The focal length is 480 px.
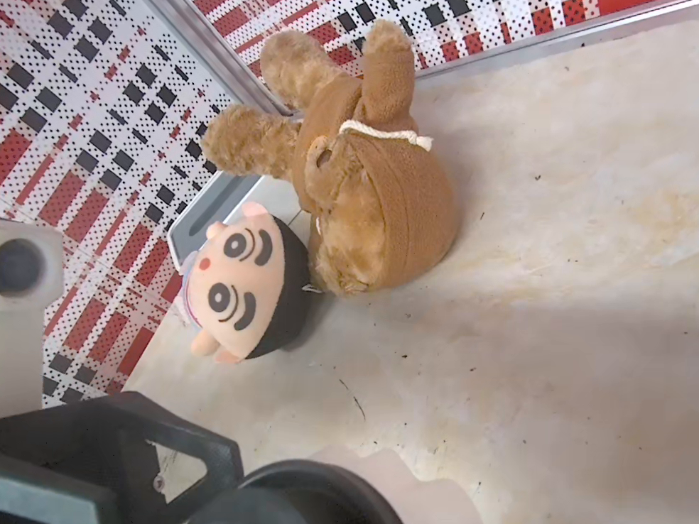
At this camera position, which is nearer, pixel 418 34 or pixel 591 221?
pixel 591 221

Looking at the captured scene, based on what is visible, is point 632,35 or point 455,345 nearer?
point 455,345

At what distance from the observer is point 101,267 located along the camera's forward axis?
656 mm

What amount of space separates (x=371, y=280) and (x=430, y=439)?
0.391 ft

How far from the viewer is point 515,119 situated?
17.02 inches

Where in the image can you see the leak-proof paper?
(442, 511)

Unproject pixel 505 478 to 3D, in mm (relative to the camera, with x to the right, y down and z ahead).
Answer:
(90, 117, 263)

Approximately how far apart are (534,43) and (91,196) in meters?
0.559

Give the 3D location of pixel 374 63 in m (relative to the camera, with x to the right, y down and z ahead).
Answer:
(0.020, -0.143, 0.394)

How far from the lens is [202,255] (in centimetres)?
42.1

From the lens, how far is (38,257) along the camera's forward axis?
0.191m

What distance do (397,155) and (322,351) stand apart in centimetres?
16.6

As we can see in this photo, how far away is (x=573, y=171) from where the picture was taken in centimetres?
36.1

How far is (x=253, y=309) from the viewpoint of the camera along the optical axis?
0.399 metres

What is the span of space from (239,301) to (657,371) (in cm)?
29.6

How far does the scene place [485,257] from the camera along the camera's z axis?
1.194 feet

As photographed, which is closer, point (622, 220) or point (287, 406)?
point (622, 220)

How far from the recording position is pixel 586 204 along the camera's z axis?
337mm
